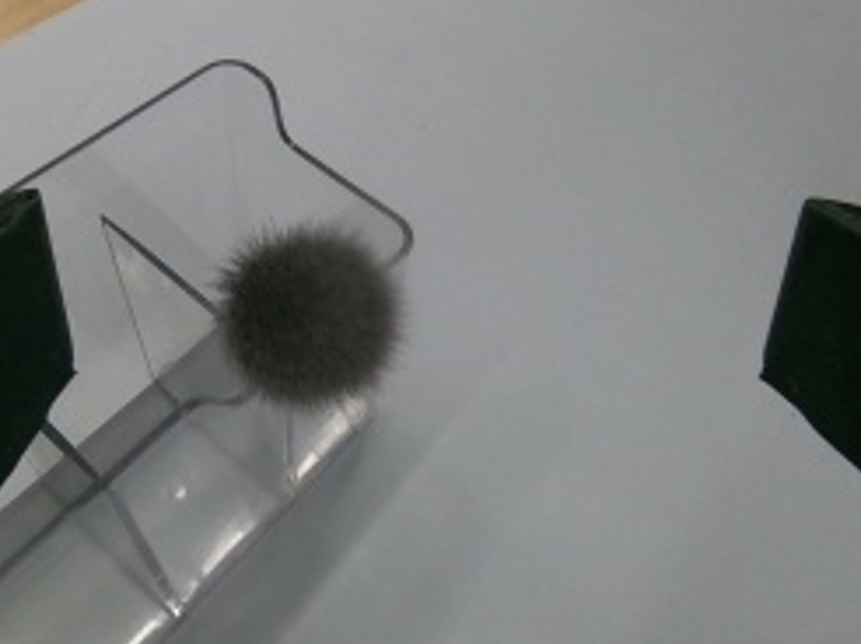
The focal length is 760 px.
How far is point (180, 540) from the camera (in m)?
0.17
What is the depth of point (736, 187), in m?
0.31
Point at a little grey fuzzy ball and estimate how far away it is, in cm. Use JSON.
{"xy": [309, 309], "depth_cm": 10.6}
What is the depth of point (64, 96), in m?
0.31
